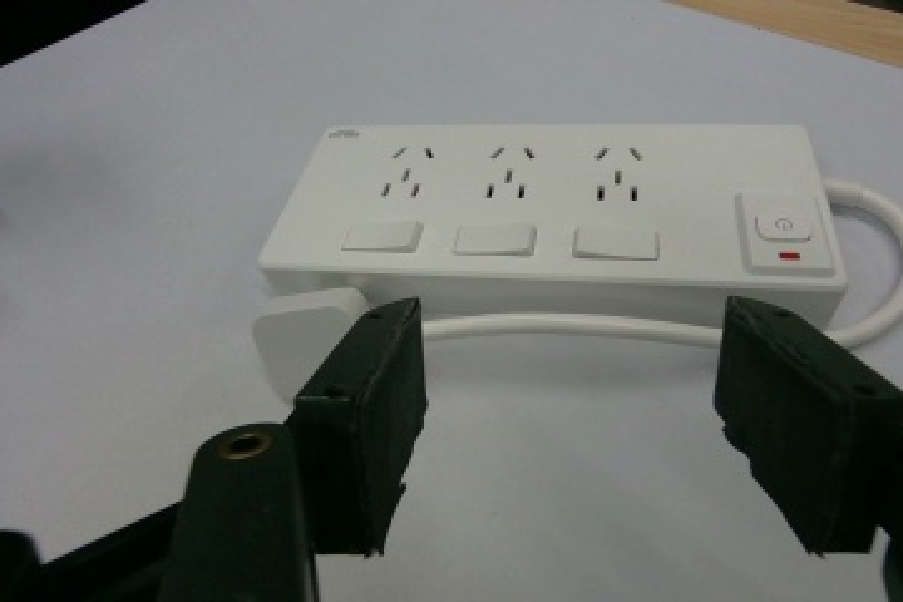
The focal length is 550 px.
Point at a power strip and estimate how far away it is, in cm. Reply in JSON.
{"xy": [618, 219], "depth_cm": 20.3}
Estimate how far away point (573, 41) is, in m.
0.327
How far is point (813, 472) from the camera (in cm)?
7.6
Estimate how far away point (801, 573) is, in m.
0.152
